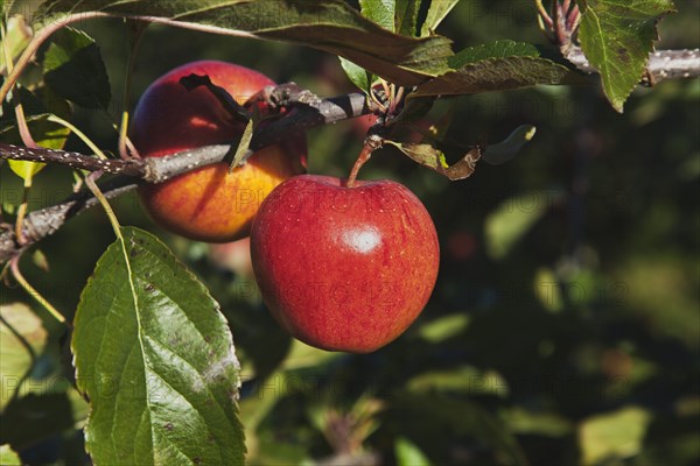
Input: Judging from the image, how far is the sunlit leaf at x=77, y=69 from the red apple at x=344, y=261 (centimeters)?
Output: 14.9
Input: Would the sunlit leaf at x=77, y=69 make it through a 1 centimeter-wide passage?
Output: no
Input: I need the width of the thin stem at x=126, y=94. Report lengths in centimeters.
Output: 0.2
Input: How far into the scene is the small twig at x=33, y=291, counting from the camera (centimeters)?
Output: 50.6
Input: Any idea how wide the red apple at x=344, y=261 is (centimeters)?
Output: 7.2
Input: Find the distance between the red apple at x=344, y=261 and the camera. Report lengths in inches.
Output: 18.4
